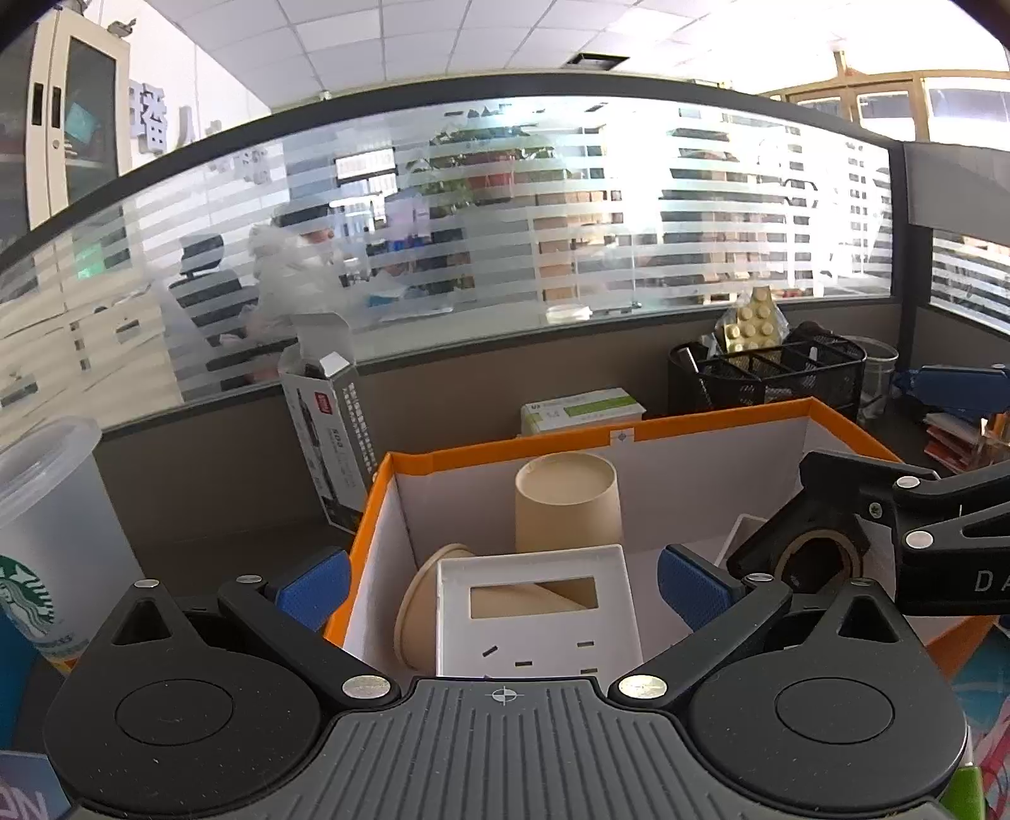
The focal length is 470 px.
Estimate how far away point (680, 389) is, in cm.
36.3
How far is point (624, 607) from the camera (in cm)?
19.4
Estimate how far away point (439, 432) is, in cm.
39.3
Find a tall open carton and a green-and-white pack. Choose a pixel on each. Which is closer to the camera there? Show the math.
Tall open carton: pixel (332, 429), depth ≈ 31.0 cm
Green-and-white pack: pixel (581, 407), depth ≈ 38.1 cm
Compare the depths: 31.0 < 38.1
Closer to the camera: tall open carton
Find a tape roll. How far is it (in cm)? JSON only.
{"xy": [818, 559], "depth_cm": 20.5}
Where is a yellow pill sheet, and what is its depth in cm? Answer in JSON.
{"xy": [755, 322], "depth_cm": 39.8}
